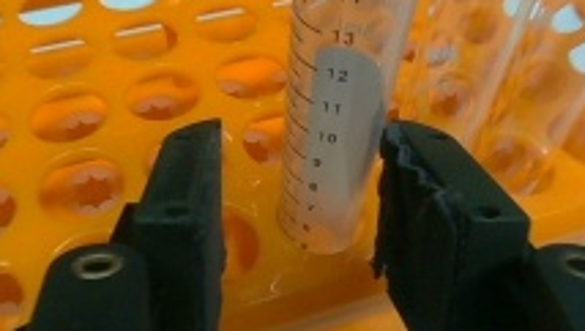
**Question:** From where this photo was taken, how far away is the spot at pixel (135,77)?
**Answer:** approx. 14.6 cm

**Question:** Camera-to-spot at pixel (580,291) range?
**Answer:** approx. 6.7 cm

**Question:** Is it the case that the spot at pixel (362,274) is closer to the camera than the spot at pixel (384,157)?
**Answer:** no

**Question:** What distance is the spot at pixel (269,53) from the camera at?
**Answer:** approx. 15.5 cm

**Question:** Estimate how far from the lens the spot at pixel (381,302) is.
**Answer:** approx. 12.1 cm

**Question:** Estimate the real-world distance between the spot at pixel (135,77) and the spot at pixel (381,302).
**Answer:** approx. 8.0 cm

